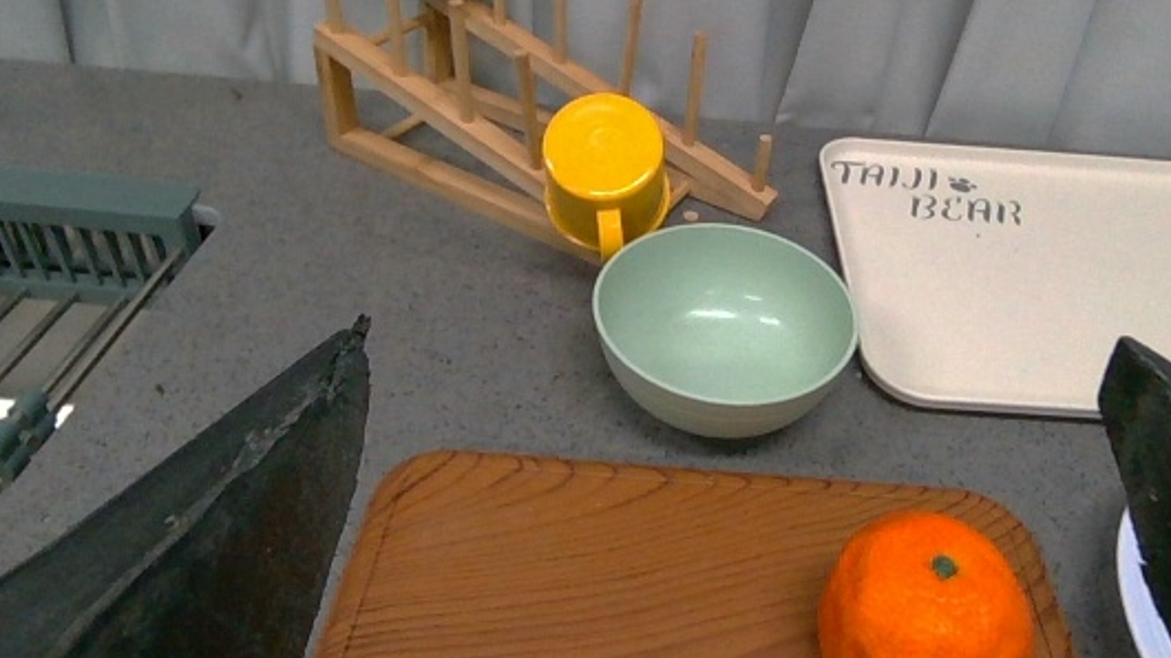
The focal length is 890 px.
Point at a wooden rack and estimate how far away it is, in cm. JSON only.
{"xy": [454, 14], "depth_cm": 58.2}
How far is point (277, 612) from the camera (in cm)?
8.0
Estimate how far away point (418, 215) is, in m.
0.61
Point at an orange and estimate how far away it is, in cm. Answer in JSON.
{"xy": [924, 608], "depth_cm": 29.8}
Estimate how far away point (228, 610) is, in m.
0.07
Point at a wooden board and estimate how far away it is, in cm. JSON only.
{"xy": [518, 586], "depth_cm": 36.9}
